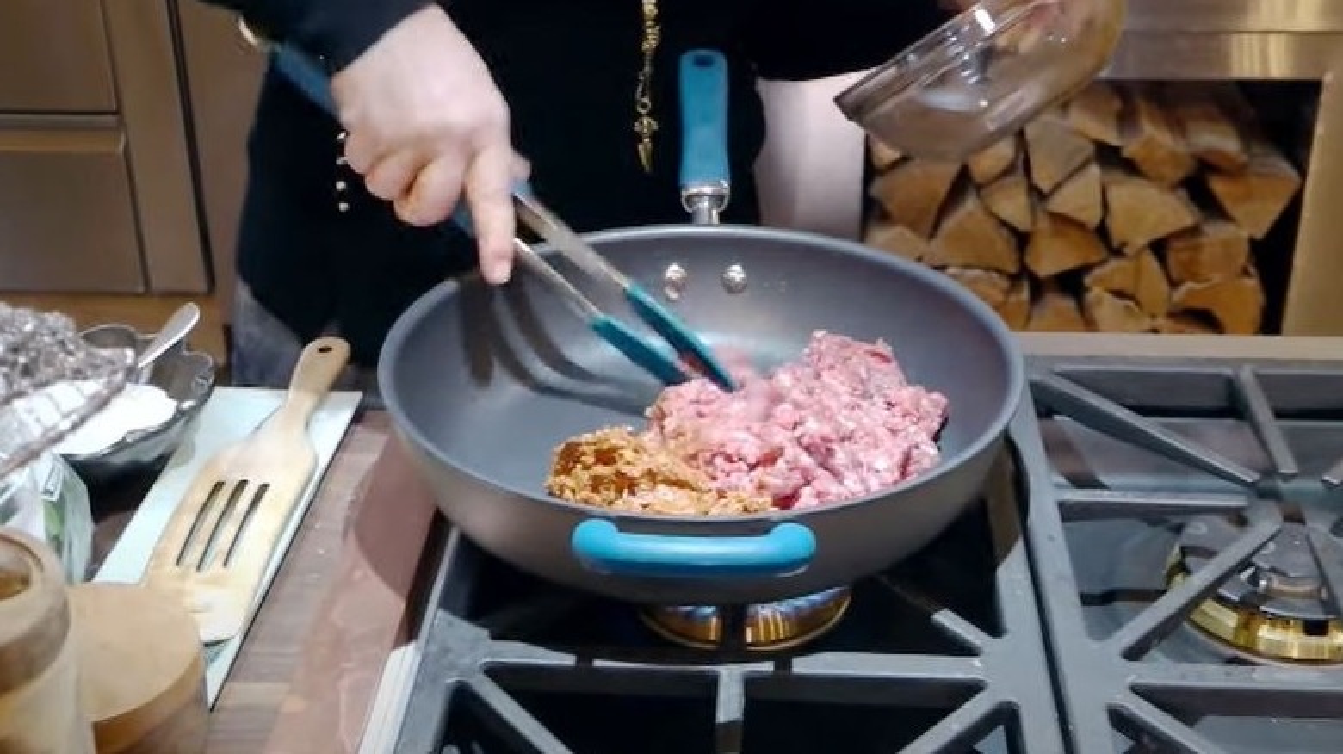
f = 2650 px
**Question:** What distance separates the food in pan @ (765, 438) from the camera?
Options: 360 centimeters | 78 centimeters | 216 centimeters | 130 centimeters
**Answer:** 130 centimeters

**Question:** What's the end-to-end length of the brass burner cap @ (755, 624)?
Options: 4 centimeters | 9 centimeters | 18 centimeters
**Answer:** 9 centimeters

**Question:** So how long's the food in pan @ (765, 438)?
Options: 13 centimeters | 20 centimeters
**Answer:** 20 centimeters

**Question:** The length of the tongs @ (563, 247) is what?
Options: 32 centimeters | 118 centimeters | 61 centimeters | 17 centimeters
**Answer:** 32 centimeters

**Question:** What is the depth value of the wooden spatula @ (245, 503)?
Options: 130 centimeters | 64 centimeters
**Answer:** 130 centimeters

